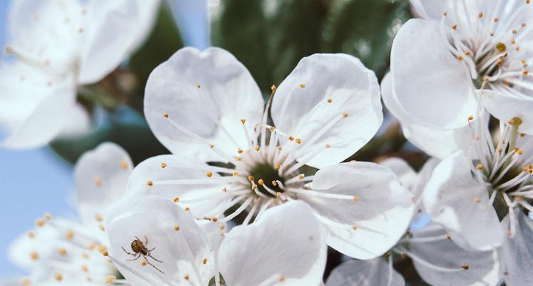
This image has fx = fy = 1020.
In camera coordinates, the flower center seen at (266,179) has a depth of 9.7 centimeters.
From the viewpoint of this photo, the white flower seen at (276,151) is 9.5 centimeters away.
Relative to the camera, the spider sits at a depth of 8.9 centimeters.
